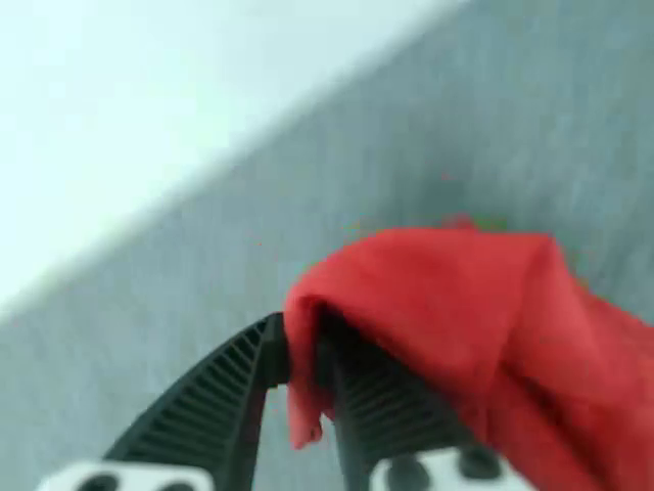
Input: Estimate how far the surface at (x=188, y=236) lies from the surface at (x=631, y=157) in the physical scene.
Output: around 342 mm
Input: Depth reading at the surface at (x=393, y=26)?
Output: around 398 mm
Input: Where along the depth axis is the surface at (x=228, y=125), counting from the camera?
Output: around 397 mm
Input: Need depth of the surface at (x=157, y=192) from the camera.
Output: around 400 mm
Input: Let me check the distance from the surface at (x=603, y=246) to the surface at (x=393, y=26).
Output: around 244 mm
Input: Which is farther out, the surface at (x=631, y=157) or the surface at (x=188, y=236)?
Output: the surface at (x=188, y=236)
